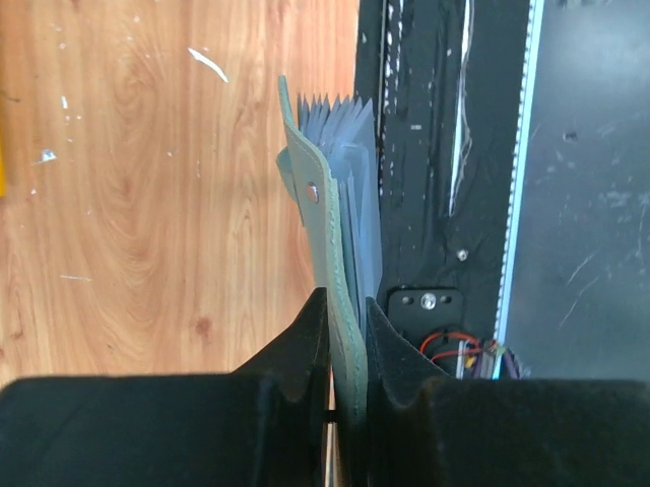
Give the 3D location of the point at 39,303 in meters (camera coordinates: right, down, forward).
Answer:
(-0.224, 0.047, 0.355)

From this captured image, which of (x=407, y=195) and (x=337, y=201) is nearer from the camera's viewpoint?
(x=337, y=201)

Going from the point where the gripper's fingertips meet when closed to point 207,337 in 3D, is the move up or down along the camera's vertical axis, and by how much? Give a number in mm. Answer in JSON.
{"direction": "down", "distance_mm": 59}

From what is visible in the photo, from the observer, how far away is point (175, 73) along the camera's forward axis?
330 mm

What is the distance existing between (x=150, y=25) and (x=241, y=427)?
353mm

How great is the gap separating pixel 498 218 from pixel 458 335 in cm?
11.2

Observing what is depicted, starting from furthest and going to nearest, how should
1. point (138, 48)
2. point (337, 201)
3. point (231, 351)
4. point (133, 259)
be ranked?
point (231, 351)
point (133, 259)
point (138, 48)
point (337, 201)

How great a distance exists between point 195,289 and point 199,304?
0.044ft

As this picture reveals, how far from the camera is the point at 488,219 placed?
0.38 metres

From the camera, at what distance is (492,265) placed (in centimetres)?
38.7

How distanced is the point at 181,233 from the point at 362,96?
18.0cm

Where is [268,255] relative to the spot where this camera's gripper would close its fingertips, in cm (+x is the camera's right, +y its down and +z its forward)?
(-5.5, -1.0, 21.8)

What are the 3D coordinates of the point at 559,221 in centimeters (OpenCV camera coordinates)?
(21.5, -2.0, 38.7)

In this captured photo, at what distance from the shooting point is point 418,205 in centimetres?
37.1

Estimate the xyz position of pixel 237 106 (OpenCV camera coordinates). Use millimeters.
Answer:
(-66, -105, 340)

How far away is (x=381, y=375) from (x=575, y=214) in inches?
15.01

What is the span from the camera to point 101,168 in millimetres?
339

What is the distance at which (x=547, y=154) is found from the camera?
373 mm

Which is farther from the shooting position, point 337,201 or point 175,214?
point 175,214

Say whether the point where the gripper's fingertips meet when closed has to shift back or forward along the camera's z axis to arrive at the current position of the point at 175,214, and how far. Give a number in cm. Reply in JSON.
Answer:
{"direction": "forward", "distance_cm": 20.3}

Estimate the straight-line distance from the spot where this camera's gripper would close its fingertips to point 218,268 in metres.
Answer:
0.24

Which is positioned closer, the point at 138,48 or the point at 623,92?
the point at 138,48

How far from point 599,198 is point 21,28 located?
479 mm

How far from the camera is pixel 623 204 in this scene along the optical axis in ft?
1.28

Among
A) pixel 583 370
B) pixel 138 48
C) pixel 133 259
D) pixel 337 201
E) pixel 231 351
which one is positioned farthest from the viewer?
pixel 583 370

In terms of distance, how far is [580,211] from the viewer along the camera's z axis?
388 millimetres

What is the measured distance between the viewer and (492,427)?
0.03 metres
